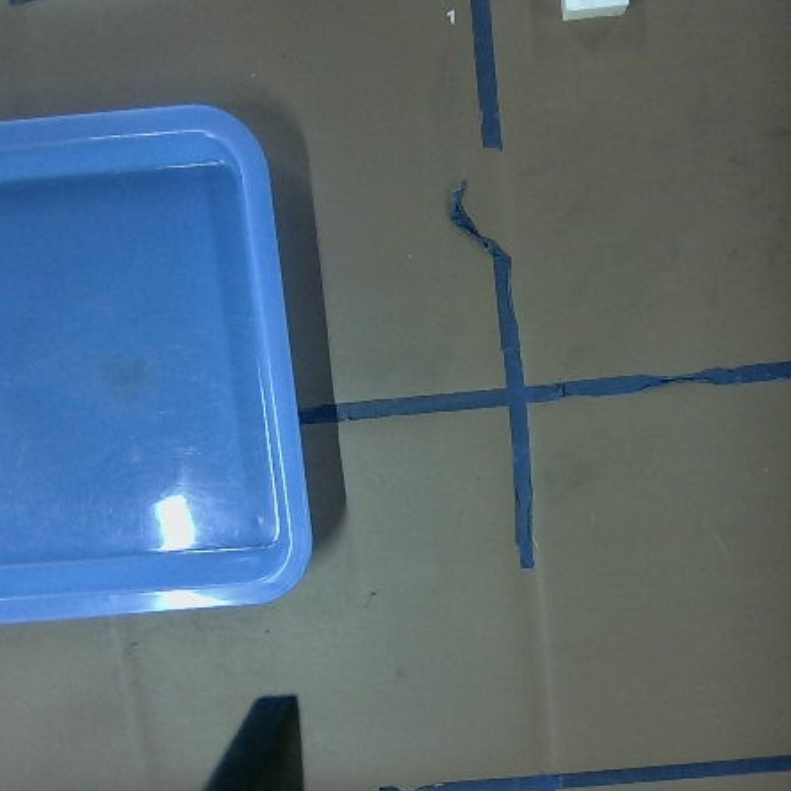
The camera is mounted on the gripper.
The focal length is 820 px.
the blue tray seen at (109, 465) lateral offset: Left 23.0 cm.
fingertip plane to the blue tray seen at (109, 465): 31.4 cm.
